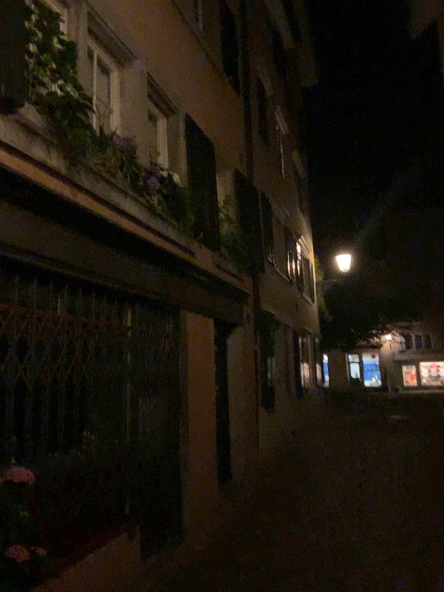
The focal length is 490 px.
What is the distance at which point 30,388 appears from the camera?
2.88 m

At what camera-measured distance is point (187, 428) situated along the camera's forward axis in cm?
489

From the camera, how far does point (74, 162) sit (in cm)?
332

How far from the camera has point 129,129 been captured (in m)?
4.59

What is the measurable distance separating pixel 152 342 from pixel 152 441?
868 mm

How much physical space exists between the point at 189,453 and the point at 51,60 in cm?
361

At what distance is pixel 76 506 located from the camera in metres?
3.19

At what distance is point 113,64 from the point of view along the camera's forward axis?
4.49m

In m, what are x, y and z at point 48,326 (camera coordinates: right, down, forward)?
(-1.07, 0.23, 3.07)

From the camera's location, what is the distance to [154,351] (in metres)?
4.52

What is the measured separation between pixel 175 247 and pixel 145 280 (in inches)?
21.7

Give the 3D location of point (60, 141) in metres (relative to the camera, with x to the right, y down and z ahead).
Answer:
(-1.04, -0.96, 3.19)

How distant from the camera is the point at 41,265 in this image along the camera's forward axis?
296 cm

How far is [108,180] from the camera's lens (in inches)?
148

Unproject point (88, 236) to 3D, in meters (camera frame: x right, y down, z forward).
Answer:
(-0.93, -0.37, 3.43)
